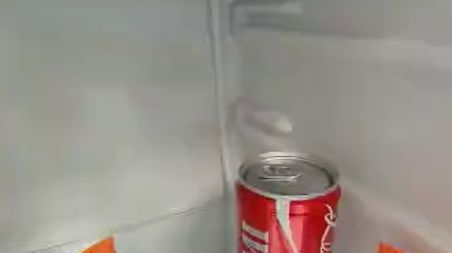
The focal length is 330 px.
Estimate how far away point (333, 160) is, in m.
0.22
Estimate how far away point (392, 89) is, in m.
0.17
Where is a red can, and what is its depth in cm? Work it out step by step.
Pixel: (286, 190)
Edges: (240, 245), (330, 245)
Apparent span = 330 - 240 = 90 px
True span ≈ 4.9 cm
Distance from the camera = focal length · true span / apparent span = 330 · 4.9 / 90 = 18.0 cm
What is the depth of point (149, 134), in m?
0.30
